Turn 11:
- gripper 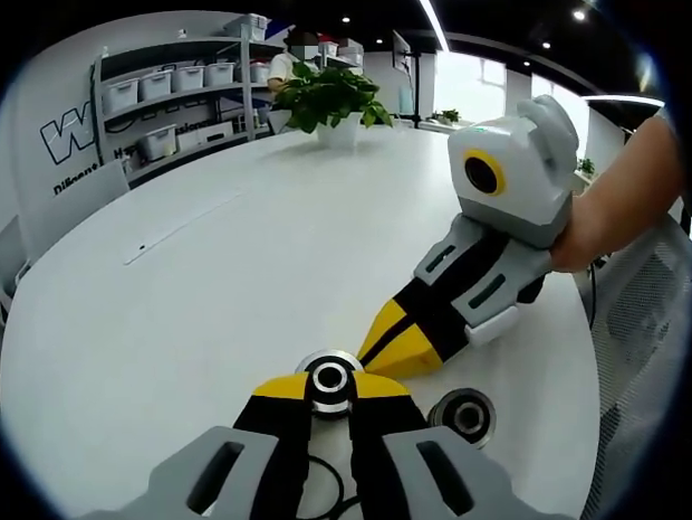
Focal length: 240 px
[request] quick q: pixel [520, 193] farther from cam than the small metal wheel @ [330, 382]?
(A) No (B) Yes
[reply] (A)
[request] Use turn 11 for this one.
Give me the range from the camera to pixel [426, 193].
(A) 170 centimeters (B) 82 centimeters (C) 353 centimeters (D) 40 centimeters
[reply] (D)
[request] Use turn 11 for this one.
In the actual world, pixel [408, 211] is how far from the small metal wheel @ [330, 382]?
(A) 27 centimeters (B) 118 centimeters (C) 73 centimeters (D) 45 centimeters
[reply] (A)
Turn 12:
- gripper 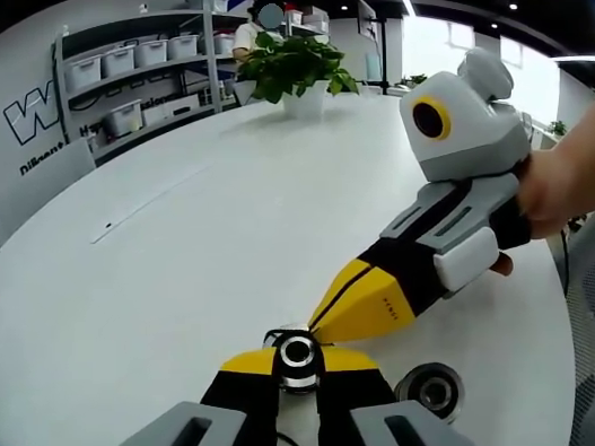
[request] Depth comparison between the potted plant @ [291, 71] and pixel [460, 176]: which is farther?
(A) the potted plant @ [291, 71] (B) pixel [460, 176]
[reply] (A)
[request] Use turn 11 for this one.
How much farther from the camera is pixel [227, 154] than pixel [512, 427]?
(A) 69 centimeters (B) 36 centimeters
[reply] (A)
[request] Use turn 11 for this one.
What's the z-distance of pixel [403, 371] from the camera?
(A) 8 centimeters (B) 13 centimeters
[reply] (B)
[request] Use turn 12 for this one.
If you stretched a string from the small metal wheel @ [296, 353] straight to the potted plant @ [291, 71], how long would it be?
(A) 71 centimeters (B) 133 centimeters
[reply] (A)
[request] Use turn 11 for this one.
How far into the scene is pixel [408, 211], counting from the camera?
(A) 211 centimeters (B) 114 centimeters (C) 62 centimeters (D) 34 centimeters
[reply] (D)
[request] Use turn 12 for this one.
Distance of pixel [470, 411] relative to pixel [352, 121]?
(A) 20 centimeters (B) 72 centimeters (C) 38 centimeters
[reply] (B)
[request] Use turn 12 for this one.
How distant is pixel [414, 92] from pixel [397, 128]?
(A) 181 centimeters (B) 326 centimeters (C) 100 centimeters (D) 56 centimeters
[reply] (D)
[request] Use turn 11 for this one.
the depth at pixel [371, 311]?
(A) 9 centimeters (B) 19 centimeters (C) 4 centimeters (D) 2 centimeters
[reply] (B)
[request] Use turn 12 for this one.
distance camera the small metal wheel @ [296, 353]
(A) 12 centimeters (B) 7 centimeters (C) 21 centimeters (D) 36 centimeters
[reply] (A)
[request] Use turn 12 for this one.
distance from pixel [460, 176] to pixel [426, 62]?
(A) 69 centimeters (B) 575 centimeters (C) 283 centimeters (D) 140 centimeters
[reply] (B)
